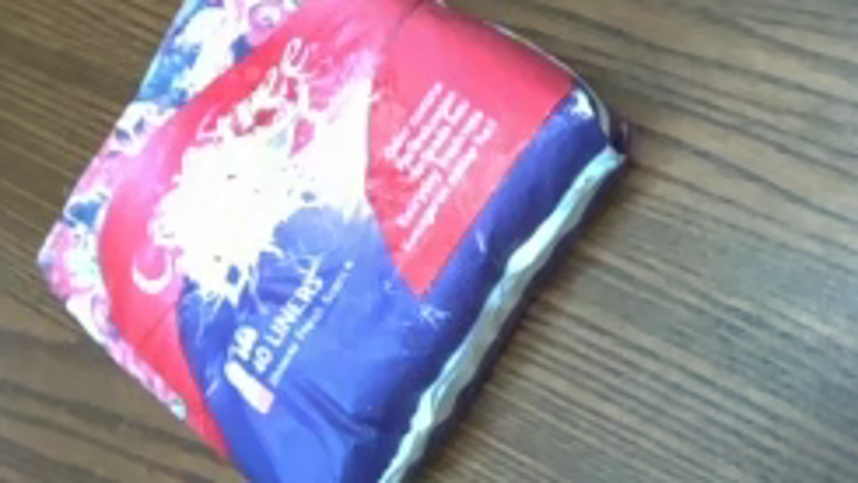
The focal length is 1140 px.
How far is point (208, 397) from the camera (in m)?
0.299
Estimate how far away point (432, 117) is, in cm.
27.9
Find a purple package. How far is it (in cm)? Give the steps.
Location: (348, 176)
Edge pixels: (176, 413), (446, 12)
Size in the image = sqrt((446 - 176)^2 + (413 - 12)^2) = 483 px
Actual size ≈ 13.0 cm
Distance = focal length * actual size / size in the image = 1140 * 13.0 / 483 = 30.7 cm
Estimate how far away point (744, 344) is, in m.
0.289
